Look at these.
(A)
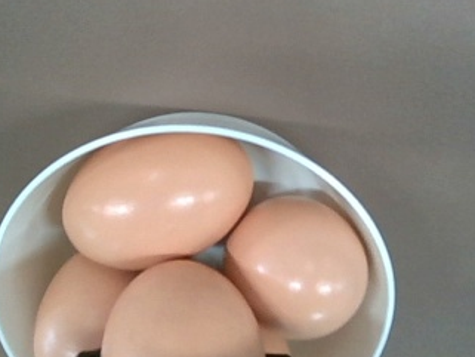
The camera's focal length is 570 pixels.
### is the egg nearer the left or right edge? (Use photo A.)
left

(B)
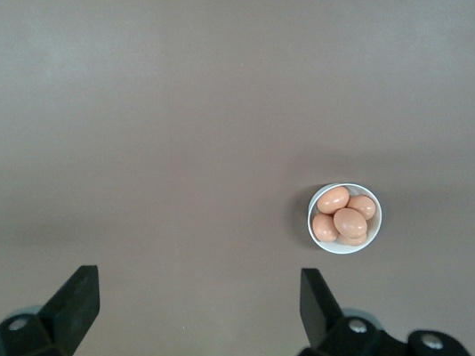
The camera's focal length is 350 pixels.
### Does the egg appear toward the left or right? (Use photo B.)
right

